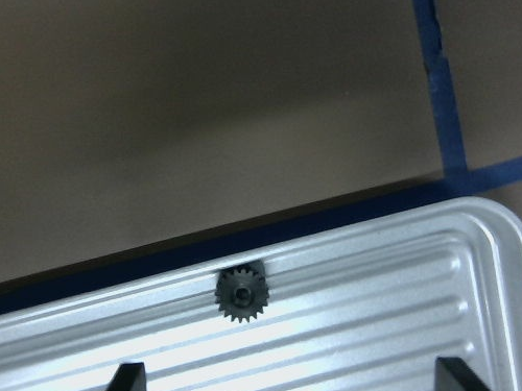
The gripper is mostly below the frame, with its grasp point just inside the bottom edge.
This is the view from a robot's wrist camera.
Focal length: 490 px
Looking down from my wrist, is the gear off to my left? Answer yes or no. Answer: yes
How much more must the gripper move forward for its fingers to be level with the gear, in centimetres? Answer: 3
